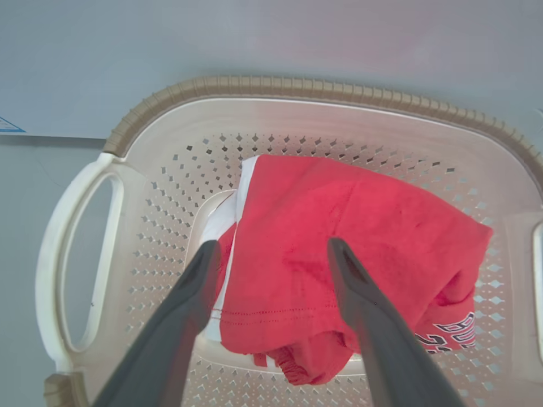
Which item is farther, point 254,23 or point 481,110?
point 481,110

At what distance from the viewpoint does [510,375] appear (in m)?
0.17

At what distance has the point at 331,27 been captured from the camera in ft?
0.46

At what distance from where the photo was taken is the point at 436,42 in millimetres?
140

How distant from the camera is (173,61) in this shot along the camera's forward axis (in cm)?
15.3

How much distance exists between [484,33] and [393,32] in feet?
0.14

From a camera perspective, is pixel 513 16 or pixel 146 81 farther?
pixel 146 81

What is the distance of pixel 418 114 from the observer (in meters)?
0.16

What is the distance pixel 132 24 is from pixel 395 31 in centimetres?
12.8

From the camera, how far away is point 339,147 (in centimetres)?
20.0

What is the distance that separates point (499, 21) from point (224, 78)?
136 mm

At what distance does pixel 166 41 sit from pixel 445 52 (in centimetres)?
14.5

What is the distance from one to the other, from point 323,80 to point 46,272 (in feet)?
0.55

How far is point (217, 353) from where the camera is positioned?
225mm

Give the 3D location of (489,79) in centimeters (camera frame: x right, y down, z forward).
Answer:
(12.8, -7.3, 16.0)

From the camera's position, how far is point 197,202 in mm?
233

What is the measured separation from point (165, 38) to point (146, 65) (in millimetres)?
24

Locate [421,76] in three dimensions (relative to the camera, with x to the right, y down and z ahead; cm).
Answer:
(9.0, -7.6, 16.6)

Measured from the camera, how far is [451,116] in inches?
6.38

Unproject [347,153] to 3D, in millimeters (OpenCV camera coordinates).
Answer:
(56, -37, 204)
